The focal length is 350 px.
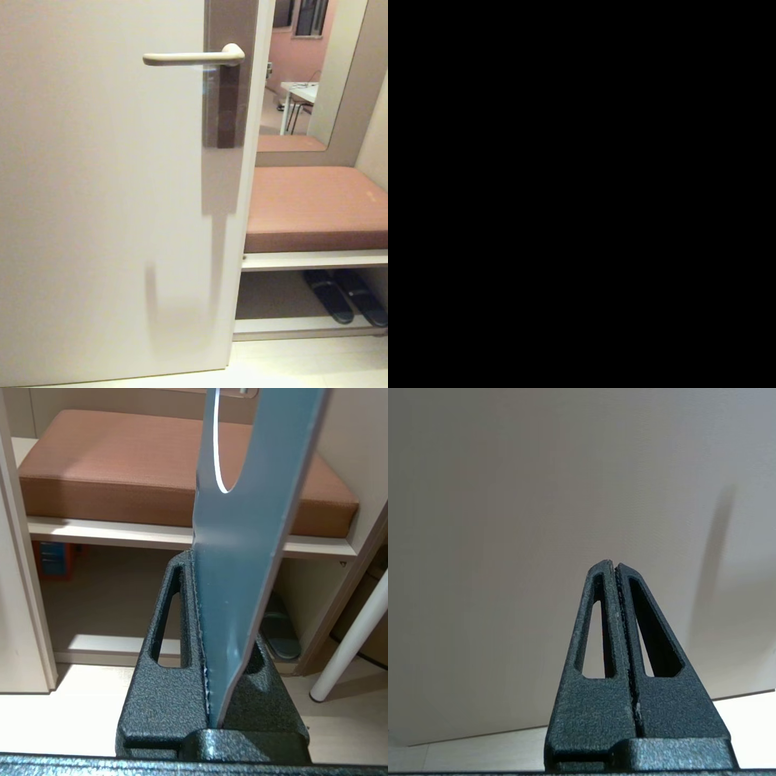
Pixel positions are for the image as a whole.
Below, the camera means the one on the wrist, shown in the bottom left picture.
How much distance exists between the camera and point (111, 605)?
1040 millimetres

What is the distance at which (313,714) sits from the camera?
0.931 metres

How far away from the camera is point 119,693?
0.895 meters

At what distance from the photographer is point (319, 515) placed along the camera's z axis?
74.5 centimetres

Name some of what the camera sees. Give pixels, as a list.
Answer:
- sign (240, 549)

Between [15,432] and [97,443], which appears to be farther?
[15,432]

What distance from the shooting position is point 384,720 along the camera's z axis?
0.959m

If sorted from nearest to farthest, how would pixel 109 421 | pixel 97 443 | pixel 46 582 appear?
pixel 97 443 → pixel 109 421 → pixel 46 582

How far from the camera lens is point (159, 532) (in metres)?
0.713

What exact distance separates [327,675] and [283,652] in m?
0.119

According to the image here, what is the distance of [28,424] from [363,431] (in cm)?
88.4

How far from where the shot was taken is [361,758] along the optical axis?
2.813ft

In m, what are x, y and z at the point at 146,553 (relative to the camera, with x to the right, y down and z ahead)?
(-0.174, -0.101, 1.240)

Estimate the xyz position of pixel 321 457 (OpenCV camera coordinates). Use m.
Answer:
(0.311, -0.306, 0.886)

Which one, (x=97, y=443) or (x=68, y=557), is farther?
(x=68, y=557)

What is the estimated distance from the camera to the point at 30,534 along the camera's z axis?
612mm

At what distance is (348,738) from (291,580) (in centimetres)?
43.2

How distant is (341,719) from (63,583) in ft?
2.886
